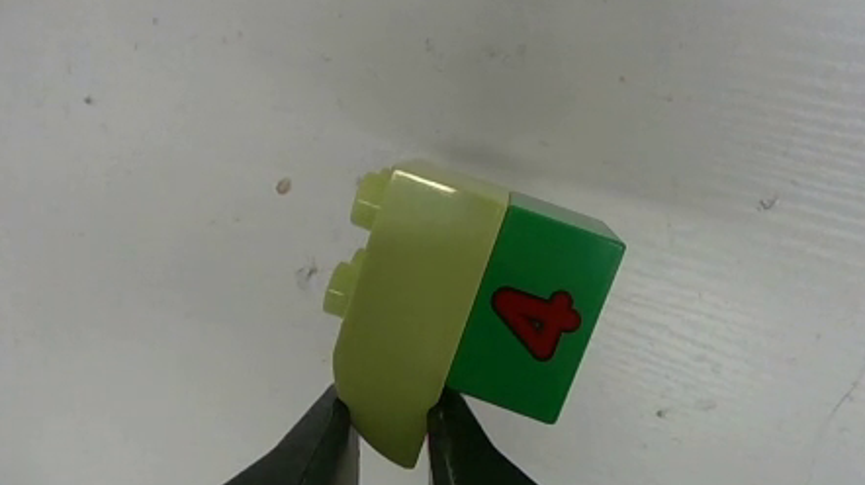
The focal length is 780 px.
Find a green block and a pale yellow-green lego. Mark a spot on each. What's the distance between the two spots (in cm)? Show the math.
Green block: pixel (556, 257), depth ≈ 11.6 cm
Pale yellow-green lego: pixel (404, 296), depth ≈ 12.0 cm
Offset across the image ≈ 2.4 cm
Depth offset = 12.0 - 11.6 = 0.4 cm
Distance = √(offset across the image² + depth offset²) = √(2.4² + 0.4²) = 2.4 cm
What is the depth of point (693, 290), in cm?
19.4
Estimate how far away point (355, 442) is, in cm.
13.1
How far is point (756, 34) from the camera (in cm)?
16.7
